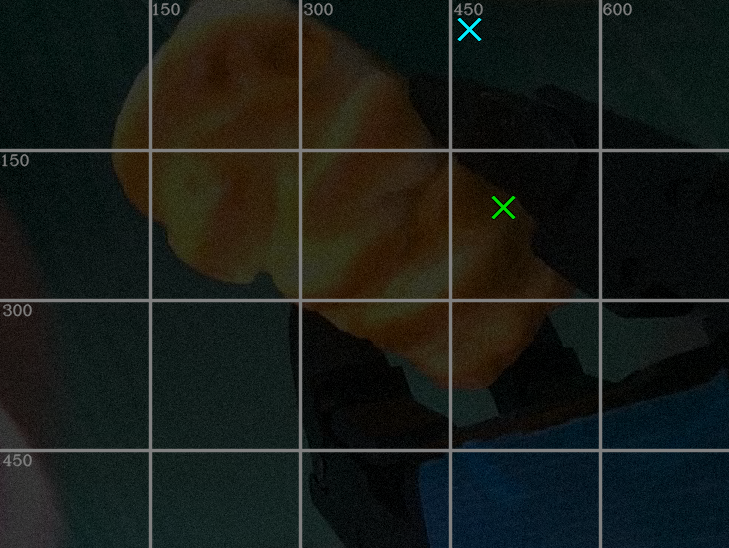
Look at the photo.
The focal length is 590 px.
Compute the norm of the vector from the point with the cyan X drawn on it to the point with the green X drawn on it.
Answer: approximately 8.4 cm
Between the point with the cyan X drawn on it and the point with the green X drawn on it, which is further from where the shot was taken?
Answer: the point with the cyan X drawn on it
